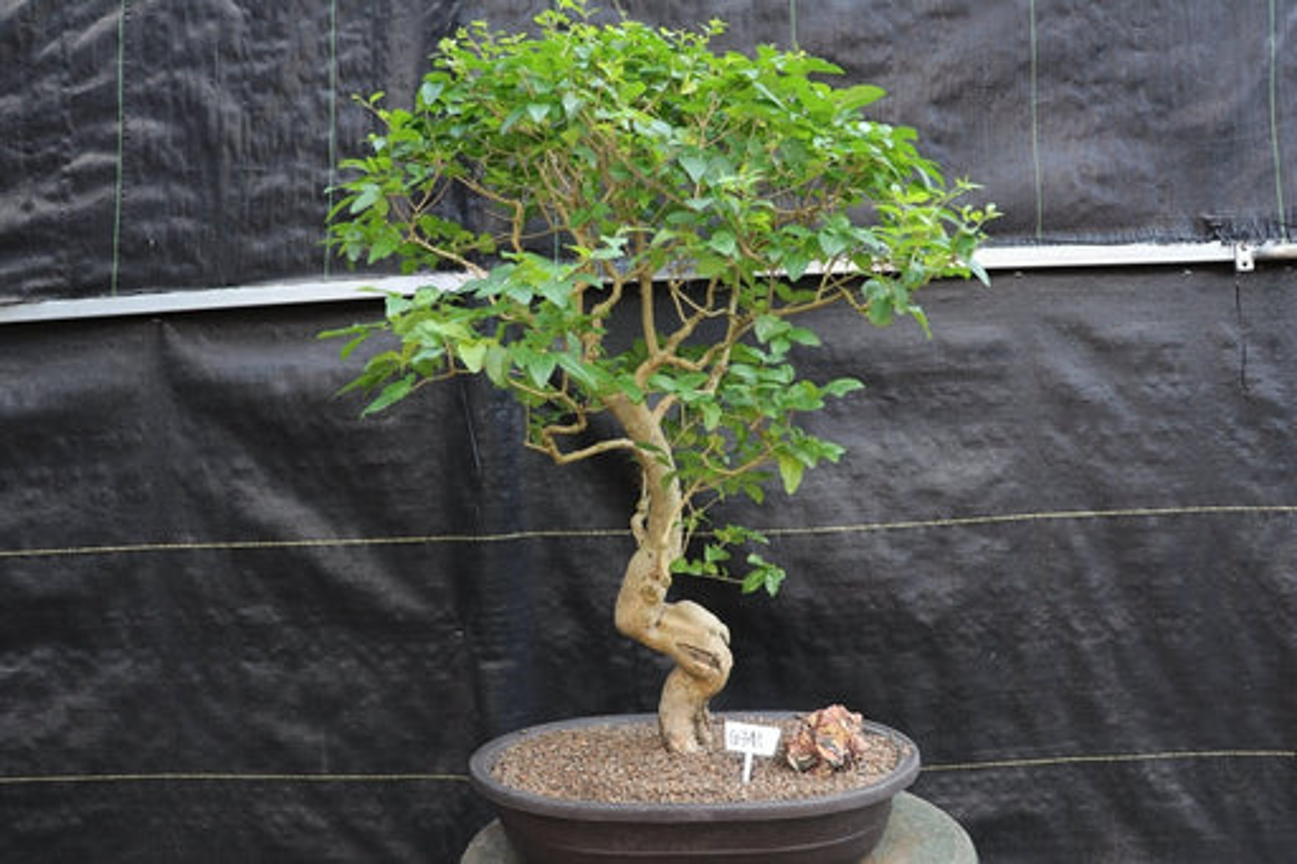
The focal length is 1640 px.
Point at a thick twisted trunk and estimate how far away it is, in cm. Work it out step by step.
Position in the image: (652, 589)
Edges: (634, 404), (695, 748)
Apparent size = sqrt((695 - 634)^2 + (748 - 404)^2) = 349 px
Physical size ≈ 28.9 cm
Depth = focal length * physical size / apparent size = 1640 * 28.9 / 349 = 135.8 cm
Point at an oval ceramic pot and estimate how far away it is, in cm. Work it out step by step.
Position in the image: (692, 819)
Edges: (500, 814), (885, 819)
Apparent size = sqrt((885 - 500)^2 + (819 - 814)^2) = 385 px
Physical size ≈ 28.4 cm
Depth = focal length * physical size / apparent size = 1640 * 28.4 / 385 = 121.0 cm
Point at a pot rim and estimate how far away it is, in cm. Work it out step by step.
Position in the image: (682, 812)
Edges: (469, 776), (910, 781)
Apparent size = sqrt((910 - 469)^2 + (781 - 776)^2) = 441 px
Physical size ≈ 33.8 cm
Depth = focal length * physical size / apparent size = 1640 * 33.8 / 441 = 125.7 cm
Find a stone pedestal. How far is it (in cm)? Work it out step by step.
Position in the image: (895, 844)
Edges: (459, 860), (966, 834)
Apparent size = sqrt((966 - 459)^2 + (860 - 834)^2) = 508 px
Physical size ≈ 40.2 cm
Depth = focal length * physical size / apparent size = 1640 * 40.2 / 508 = 129.8 cm
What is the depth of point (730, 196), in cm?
119.2
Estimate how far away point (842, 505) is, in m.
1.669
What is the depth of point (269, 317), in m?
1.709
